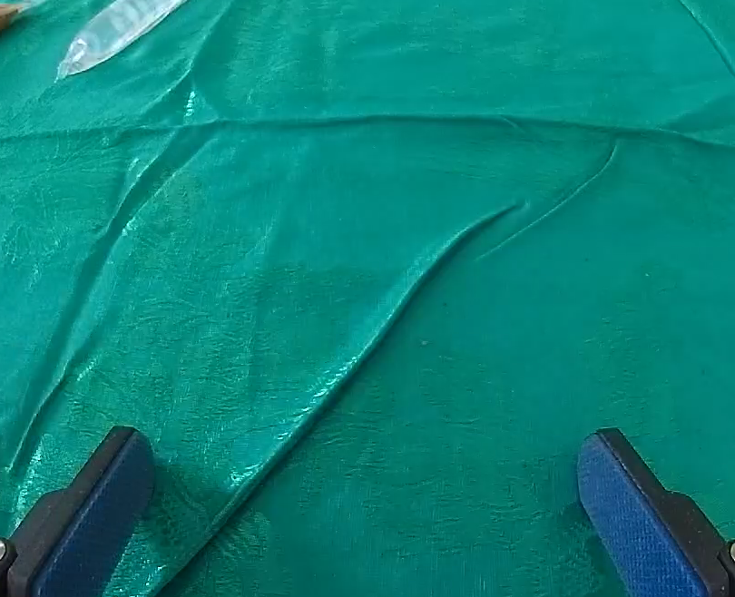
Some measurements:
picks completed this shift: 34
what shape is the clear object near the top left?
It's elongated and narrows to a point at its lower end.
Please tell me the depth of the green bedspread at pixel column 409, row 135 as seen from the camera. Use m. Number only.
0.173
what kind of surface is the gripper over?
It's over a creased, slightly shiny sheet of green material.
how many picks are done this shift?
34 picks
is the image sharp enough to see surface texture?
Yes, fine wrinkles are visible.
